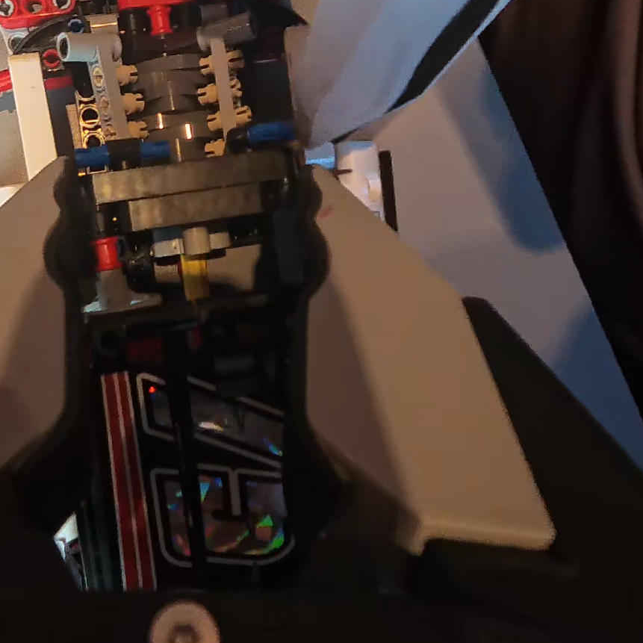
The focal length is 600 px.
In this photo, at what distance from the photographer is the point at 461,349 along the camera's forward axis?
0.297ft

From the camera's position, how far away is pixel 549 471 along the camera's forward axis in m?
0.078

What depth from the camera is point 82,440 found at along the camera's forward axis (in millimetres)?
75

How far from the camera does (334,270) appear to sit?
0.327ft

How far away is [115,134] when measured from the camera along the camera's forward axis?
0.483ft

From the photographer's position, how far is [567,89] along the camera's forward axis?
0.254 metres

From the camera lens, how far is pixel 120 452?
0.425 ft
